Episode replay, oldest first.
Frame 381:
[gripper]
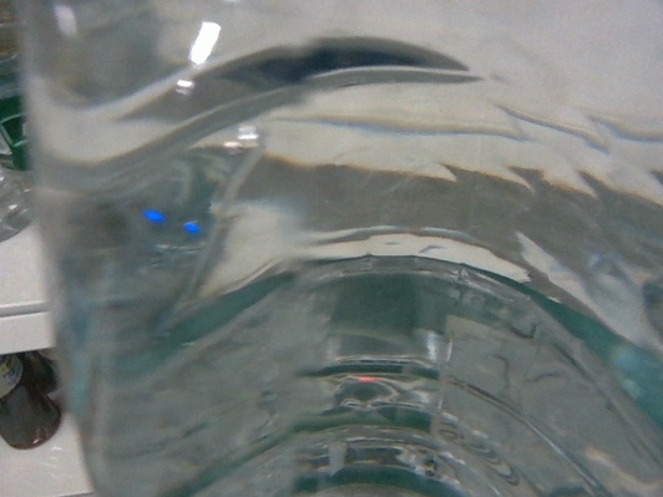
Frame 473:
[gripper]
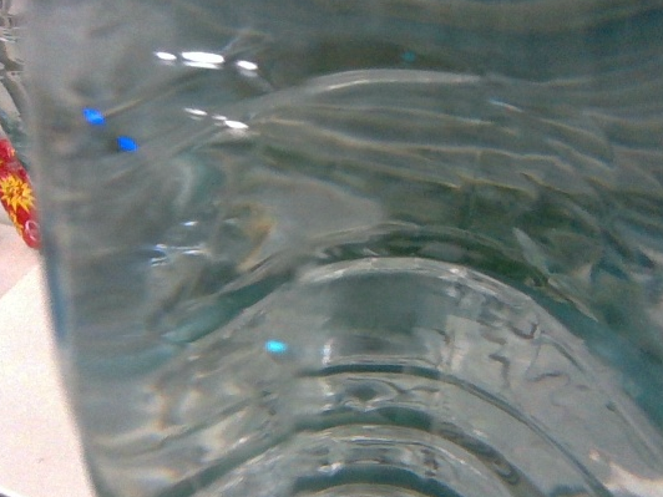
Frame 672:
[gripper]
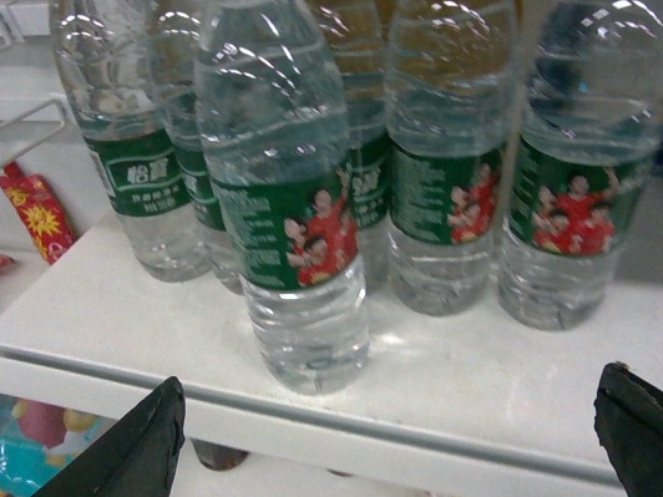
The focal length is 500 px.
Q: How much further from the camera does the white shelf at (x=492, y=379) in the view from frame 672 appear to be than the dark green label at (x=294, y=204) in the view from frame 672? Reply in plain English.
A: 7.9 cm behind.
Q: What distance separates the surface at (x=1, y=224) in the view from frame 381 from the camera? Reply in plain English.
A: Roughly 41.3 cm from the viewpoint.
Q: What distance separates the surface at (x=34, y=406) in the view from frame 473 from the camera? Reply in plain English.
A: Its depth is about 22.2 cm.
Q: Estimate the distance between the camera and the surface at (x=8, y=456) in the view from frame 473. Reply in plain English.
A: Somewhere near 20.5 cm.
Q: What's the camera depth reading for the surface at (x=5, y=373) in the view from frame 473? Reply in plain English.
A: I'd say 23.7 cm.
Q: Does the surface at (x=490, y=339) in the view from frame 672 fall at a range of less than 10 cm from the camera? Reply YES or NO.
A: NO
